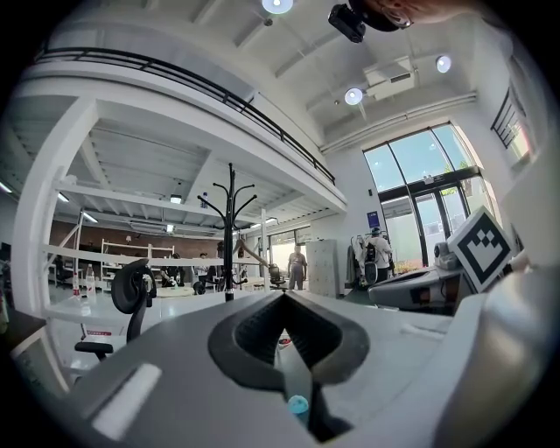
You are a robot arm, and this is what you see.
(1) Camera distance of pixel (279, 233)? Measure in metres.
Solution: 5.65m
(2) Camera distance of pixel (258, 127)? Measure in metres.
Solution: 1.45m
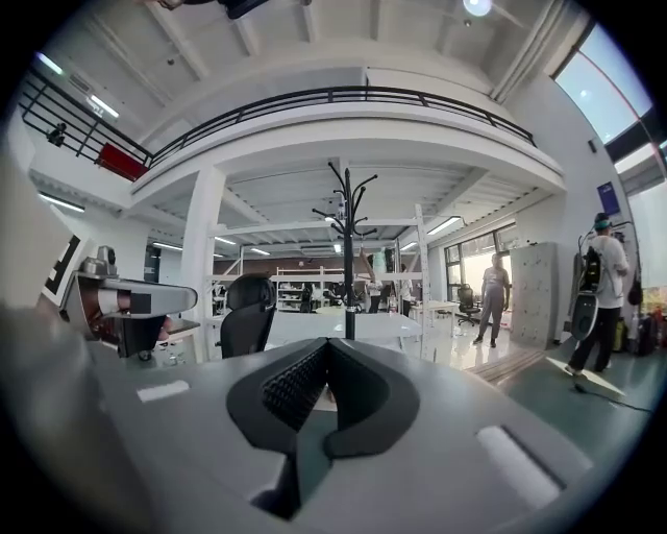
(3) Camera distance of pixel (266, 143)? Measure in metres.
Solution: 1.25m
(4) Camera distance of pixel (190, 235)? Measure in metres.
Solution: 1.24m
